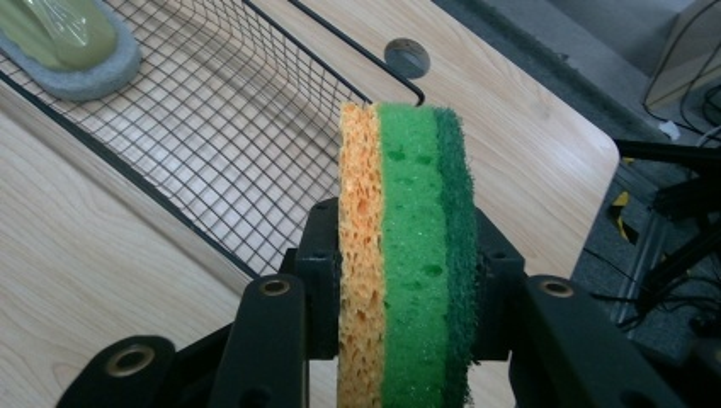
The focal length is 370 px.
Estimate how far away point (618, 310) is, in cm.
101.0
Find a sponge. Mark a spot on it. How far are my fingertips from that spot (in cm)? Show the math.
Where the fingertips would meet: at (389, 225), depth: about 11.2 cm
Sponge: at (407, 225), depth: about 7.4 cm
Forward = object depth - fingertip depth = 7.4 - 11.2 = -3.8 cm
Right of the fingertips: about 0.1 cm
Down from the fingertips: about -0.2 cm
Distance = sqrt(forward^2 + right^2 + down^2) = sqrt((-3.8)^2 + 0.1^2 + (-0.2)^2) = 3.8 cm
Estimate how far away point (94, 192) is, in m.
0.274
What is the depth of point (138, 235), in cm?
27.3
